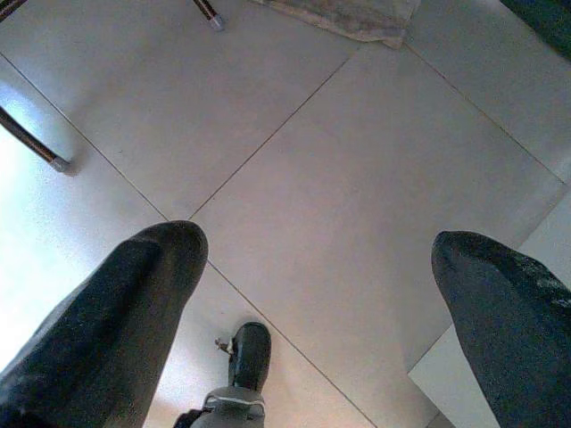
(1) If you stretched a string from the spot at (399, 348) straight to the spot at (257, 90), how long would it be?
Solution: They're about 53.6 centimetres apart.
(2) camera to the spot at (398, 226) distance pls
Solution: I'd estimate 65.3 centimetres.
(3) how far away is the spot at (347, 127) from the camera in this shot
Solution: The camera is 68.0 centimetres from the spot at (347, 127).
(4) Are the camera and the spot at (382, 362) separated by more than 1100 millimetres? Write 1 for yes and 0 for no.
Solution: 0
